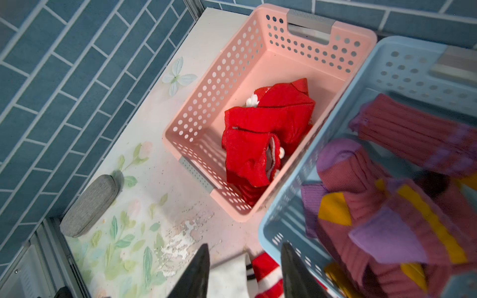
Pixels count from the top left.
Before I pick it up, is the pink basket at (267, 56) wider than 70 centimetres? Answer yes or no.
no

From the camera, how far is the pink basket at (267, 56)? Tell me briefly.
Around 36.9 centimetres.

